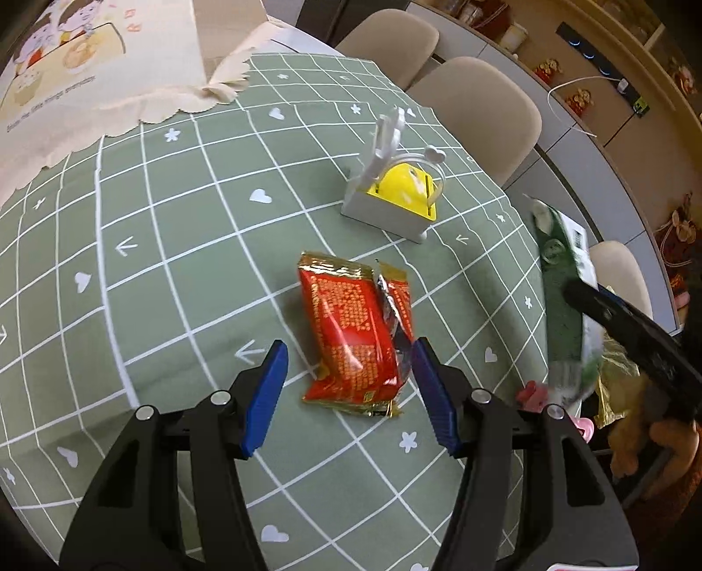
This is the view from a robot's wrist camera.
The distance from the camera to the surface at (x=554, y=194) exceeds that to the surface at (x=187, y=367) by 0.580 m.
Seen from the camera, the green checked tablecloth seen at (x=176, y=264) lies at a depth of 0.135 m.
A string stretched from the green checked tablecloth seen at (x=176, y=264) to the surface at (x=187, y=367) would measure 0.060 m.
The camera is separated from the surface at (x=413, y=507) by 0.121 m.
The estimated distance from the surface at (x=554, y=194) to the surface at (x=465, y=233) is 0.795 m.
